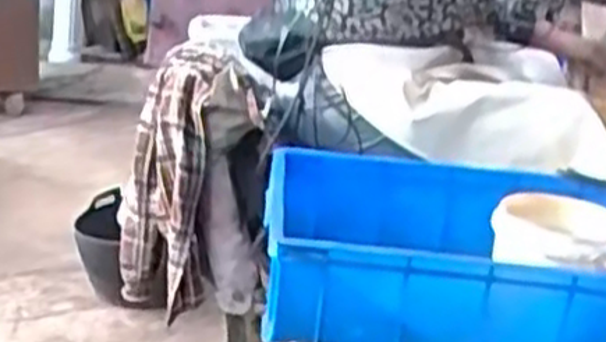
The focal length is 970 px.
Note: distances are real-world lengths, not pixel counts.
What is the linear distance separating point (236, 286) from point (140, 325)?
1.205m

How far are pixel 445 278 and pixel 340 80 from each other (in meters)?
0.515

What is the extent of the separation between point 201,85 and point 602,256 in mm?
636

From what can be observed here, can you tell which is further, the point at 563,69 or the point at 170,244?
the point at 563,69

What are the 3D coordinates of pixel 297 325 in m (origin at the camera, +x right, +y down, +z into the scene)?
(-0.007, 0.188, 1.181)

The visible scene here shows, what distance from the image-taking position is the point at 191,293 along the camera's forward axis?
165.2 centimetres

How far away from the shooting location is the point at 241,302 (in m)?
1.703

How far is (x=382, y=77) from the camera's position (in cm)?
160.1

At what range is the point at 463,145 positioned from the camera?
5.098 ft

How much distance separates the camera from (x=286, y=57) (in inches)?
60.96

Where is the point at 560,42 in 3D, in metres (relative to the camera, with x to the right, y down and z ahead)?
(0.472, -0.236, 1.820)

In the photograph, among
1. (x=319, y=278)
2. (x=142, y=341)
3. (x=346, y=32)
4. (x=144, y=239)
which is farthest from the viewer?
(x=142, y=341)

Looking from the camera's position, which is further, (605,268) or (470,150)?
(470,150)

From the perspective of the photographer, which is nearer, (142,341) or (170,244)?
(170,244)

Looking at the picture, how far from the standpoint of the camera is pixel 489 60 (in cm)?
173.1

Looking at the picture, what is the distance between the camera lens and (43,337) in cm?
270.2

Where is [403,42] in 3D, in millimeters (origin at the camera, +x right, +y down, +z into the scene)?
(158, -204, 1553)

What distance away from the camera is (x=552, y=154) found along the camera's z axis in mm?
1563

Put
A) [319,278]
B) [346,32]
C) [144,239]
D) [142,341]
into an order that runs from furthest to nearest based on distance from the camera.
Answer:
[142,341]
[144,239]
[346,32]
[319,278]

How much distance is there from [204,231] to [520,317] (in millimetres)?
663

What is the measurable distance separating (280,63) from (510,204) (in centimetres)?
44.3

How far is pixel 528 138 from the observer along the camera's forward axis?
155.7cm

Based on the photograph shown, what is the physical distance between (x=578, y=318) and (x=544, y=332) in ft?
0.143
